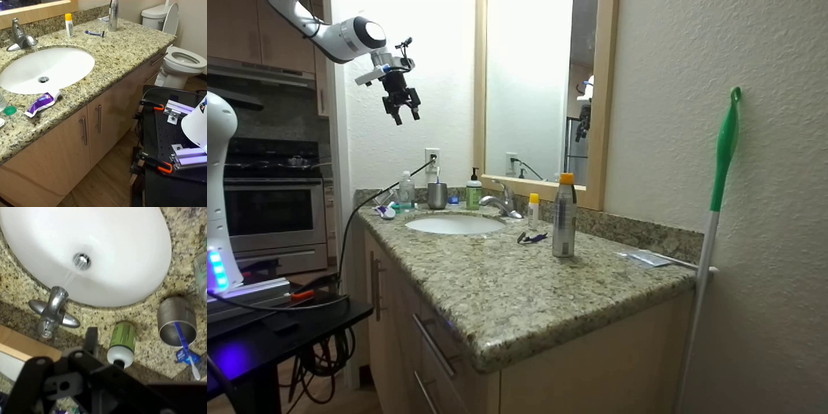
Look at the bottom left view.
What depth does the camera see the spot at (32, 289) at? Tell me briefly.
Close to 593 millimeters.
What's the range from the camera to the spot at (129, 255)? Tell me briefly.
Approximately 487 millimeters.
Which is closest to the camera between the spot at (44, 310) and the spot at (176, 230)? Answer in a sentence.
It's the spot at (176, 230).
